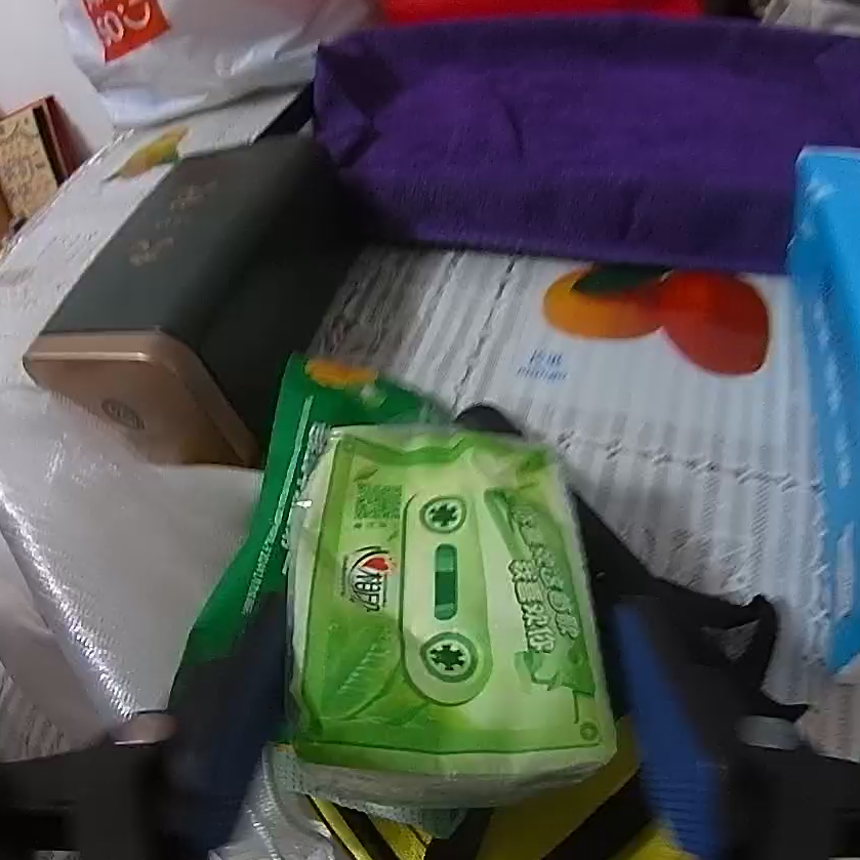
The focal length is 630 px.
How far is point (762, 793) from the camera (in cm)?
6.3
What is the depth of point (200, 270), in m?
0.18
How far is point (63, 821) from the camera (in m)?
0.06
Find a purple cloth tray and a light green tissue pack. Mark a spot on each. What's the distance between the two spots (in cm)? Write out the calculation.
Purple cloth tray: pixel (597, 138), depth ≈ 28.5 cm
Light green tissue pack: pixel (449, 676), depth ≈ 9.7 cm
Offset in the image plane ≈ 20.4 cm
Depth offset = 28.5 − 9.7 = 18.8 cm
Straight-line distance = √(offset in the image plane² + depth offset²) = √(20.4² + 18.8²) = 27.7 cm
